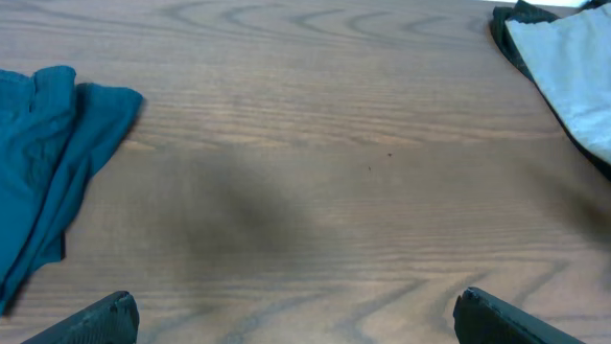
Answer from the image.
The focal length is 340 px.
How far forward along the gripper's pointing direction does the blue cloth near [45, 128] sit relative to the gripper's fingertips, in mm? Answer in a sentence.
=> Counting only the direction the gripper points, the blue cloth near [45, 128] is ahead of the jaw tips by 238 mm.
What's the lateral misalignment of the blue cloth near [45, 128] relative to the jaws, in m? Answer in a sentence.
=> The lateral shift required before the jaws line up with the blue cloth near [45, 128] is 0.24 m to the left.
